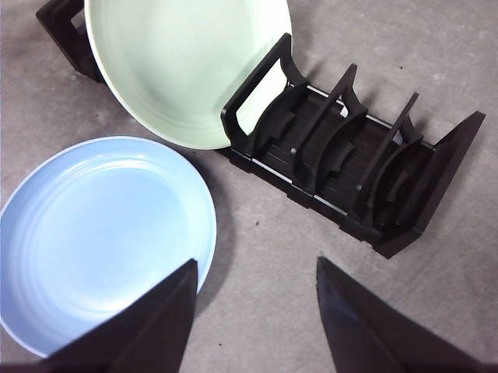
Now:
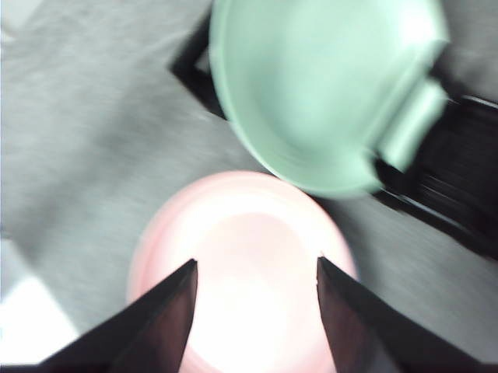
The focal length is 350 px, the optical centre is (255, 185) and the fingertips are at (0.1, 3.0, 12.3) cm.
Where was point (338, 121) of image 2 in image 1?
[203, 92]
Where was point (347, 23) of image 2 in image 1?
[215, 8]
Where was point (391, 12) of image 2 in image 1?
[252, 7]
